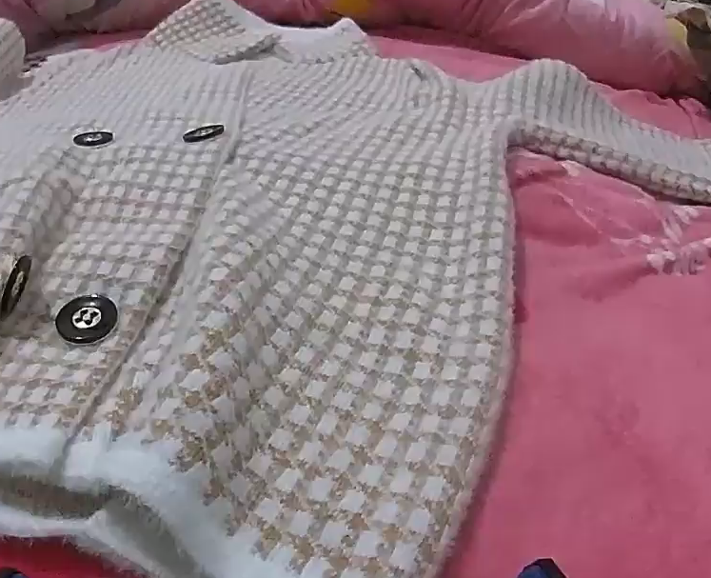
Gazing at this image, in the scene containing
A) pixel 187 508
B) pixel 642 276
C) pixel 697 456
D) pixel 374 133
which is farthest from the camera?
pixel 374 133

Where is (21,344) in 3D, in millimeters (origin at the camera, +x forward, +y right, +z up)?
(215, -138, -18)

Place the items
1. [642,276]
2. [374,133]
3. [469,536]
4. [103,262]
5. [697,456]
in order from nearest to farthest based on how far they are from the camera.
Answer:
1. [469,536]
2. [697,456]
3. [103,262]
4. [642,276]
5. [374,133]

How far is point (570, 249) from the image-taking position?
340 millimetres

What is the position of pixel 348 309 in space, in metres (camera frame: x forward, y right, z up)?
(0.256, -0.003, -0.009)

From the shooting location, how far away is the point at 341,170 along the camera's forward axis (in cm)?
34.7

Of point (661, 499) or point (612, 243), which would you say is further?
point (612, 243)

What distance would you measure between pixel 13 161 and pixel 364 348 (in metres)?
0.244

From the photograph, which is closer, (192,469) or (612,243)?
(192,469)

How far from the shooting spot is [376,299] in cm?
26.2

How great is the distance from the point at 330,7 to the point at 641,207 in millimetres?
499

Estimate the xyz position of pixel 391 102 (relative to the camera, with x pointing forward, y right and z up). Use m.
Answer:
(0.449, 0.032, 0.149)

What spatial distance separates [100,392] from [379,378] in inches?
4.19

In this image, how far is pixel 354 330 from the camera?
24.7cm

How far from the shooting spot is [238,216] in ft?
0.927

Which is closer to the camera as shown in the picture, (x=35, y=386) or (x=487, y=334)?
(x=35, y=386)

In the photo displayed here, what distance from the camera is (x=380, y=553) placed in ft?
0.539

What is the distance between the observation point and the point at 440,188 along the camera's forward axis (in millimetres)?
333

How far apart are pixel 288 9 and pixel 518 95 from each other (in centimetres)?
38.3

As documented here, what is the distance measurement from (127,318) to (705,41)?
0.699 m

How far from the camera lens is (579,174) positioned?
0.401 metres

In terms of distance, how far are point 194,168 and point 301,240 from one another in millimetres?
95

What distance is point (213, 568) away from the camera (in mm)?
151
